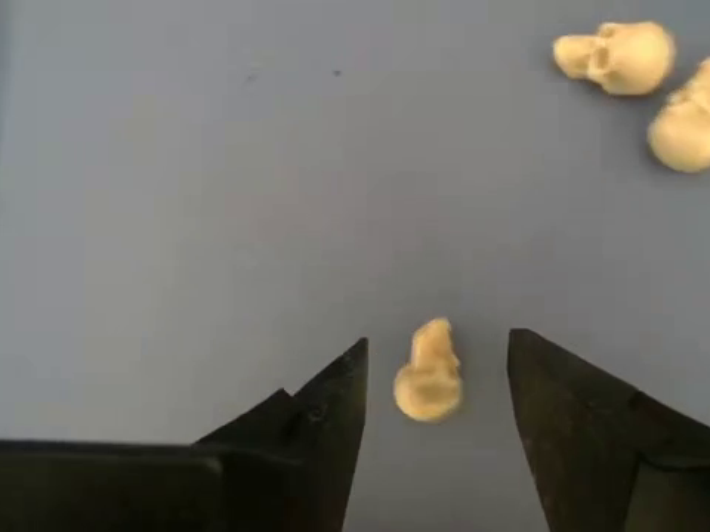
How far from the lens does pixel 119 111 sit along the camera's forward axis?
0.468ft

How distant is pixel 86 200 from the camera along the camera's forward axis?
5.71 inches

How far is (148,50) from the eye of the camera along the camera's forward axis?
0.141 m

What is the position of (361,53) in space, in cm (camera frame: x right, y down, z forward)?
(0.2, -5.6, 12.7)

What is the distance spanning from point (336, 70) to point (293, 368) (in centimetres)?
8.1

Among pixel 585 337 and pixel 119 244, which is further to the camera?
pixel 119 244

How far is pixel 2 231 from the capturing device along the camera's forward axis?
151 millimetres

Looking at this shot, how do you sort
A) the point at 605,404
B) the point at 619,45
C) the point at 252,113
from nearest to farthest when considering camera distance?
the point at 605,404
the point at 619,45
the point at 252,113

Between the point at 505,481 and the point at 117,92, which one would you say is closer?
the point at 505,481

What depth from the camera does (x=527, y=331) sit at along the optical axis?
0.101 meters

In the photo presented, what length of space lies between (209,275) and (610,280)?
0.346ft

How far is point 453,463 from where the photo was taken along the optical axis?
0.397 feet

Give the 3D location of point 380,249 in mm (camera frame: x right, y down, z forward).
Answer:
(7, -4, 126)

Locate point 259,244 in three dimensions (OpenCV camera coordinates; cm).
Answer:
(-2.6, -0.6, 13.3)

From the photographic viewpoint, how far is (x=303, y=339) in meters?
0.130

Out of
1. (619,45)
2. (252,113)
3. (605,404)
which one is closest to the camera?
(605,404)

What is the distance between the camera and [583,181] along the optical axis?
114mm

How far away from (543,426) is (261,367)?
7.7 centimetres

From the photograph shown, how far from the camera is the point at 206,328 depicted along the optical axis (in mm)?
136

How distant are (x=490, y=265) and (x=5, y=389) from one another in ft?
0.490

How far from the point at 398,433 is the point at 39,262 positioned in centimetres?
11.8

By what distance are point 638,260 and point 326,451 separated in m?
0.090
